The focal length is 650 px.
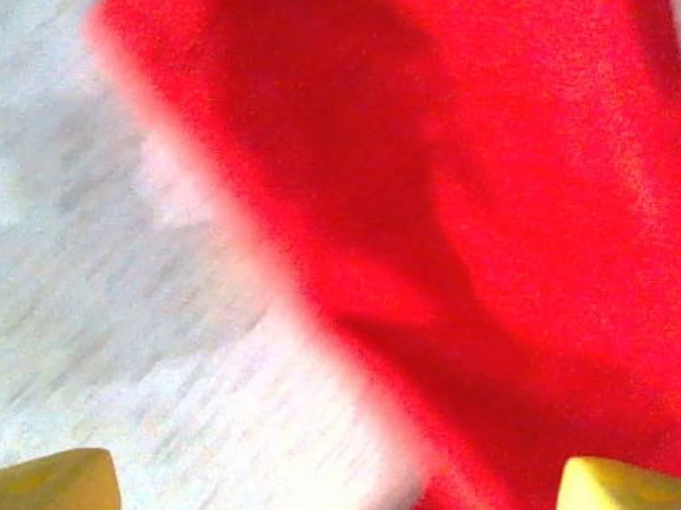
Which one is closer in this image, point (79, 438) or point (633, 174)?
point (79, 438)

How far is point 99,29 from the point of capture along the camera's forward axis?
0.140m

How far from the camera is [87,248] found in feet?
0.481

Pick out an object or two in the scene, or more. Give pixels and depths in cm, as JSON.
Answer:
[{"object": "rumpled sleeve cloth", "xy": [496, 184], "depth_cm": 18.0}]

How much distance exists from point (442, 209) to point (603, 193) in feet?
0.177

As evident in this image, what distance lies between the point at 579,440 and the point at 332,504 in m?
0.078

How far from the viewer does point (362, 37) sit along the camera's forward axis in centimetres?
16.0

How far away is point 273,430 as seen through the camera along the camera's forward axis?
17.1 centimetres

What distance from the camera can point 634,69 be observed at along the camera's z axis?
0.626 feet

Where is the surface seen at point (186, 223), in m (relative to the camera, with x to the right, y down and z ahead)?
(-0.036, -0.008, 0.154)

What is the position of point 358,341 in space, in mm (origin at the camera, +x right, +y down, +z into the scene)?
(5, 23, 173)

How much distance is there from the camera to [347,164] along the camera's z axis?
0.538 ft

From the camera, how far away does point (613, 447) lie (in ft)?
0.670

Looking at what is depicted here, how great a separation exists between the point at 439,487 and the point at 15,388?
0.118m

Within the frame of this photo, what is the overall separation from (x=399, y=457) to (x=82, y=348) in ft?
0.303

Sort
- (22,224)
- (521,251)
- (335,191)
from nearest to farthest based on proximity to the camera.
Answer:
(22,224)
(335,191)
(521,251)

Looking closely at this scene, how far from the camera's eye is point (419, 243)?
6.86 inches

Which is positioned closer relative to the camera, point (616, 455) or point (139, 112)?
point (139, 112)
